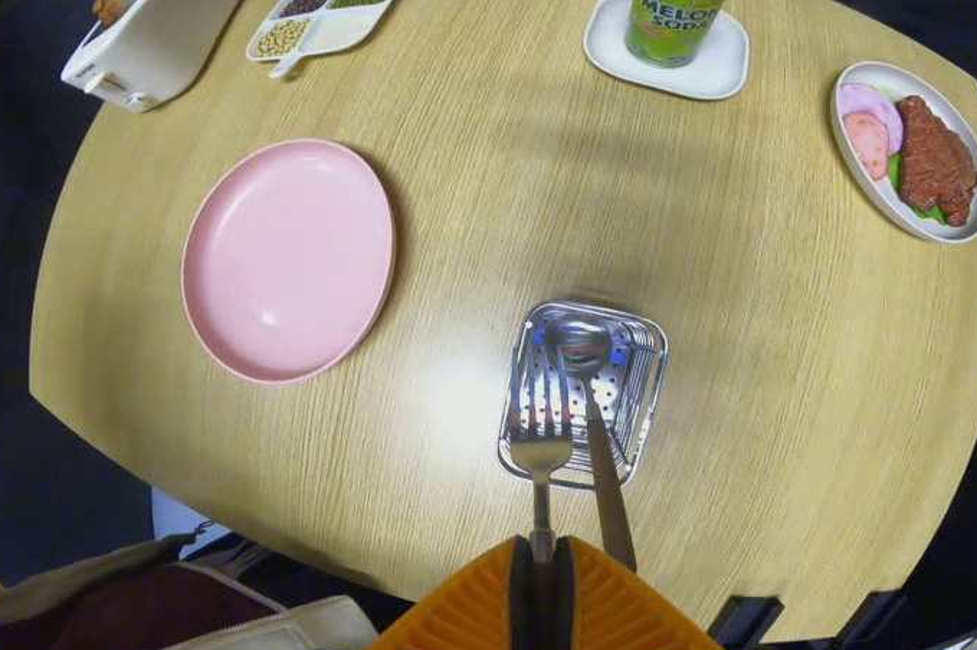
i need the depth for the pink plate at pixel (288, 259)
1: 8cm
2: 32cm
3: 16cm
2: 32cm
